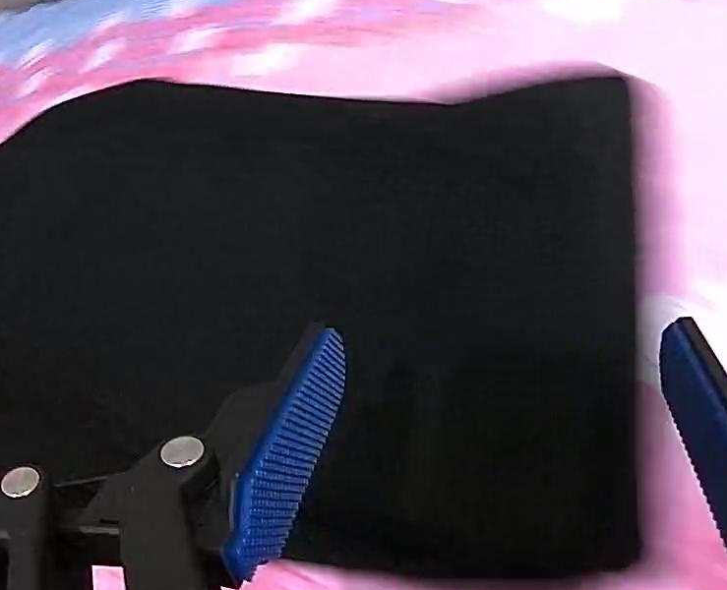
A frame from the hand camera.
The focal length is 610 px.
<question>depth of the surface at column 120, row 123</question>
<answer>~31.6 centimetres</answer>
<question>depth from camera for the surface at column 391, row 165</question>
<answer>~24.3 centimetres</answer>
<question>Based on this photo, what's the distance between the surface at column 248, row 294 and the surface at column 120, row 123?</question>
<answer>~15.4 centimetres</answer>
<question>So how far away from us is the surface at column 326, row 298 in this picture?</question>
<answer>~22.2 centimetres</answer>
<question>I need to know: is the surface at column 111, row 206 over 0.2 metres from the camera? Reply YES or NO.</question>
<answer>YES</answer>
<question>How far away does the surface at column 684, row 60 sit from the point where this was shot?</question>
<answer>~24.3 centimetres</answer>
